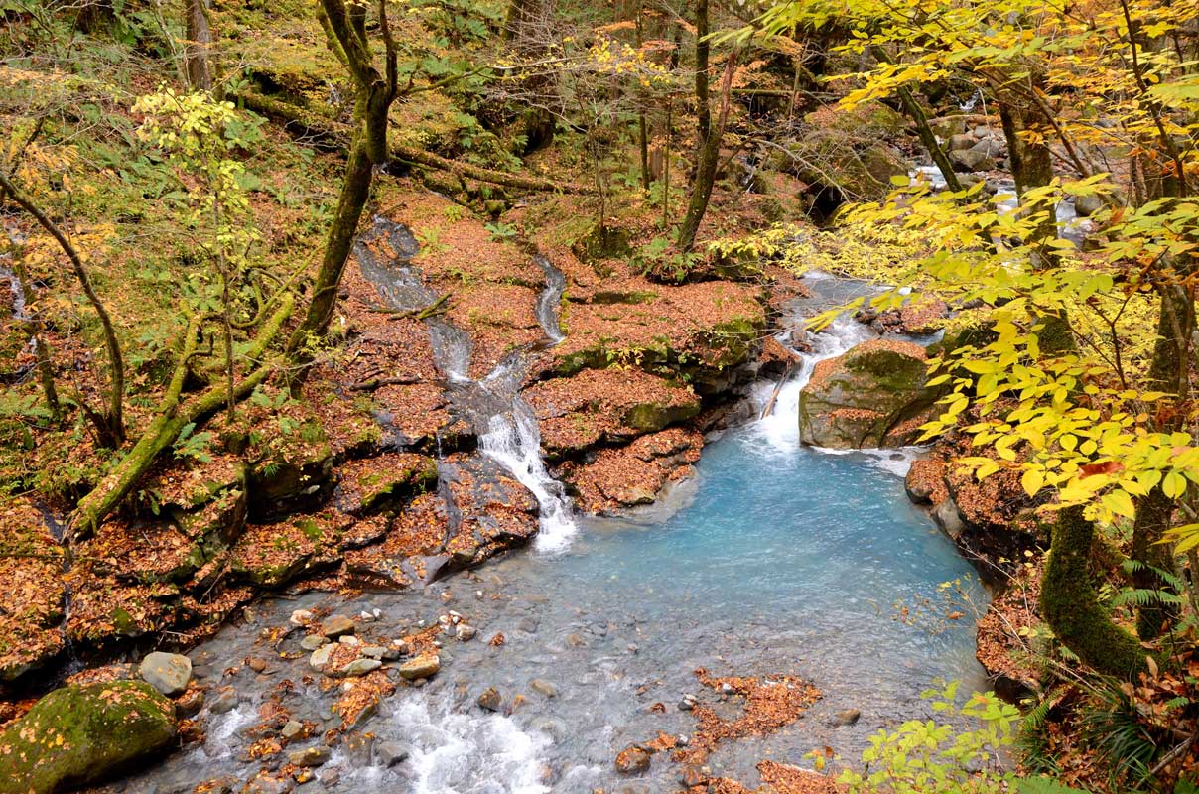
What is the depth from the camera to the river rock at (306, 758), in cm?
540.6
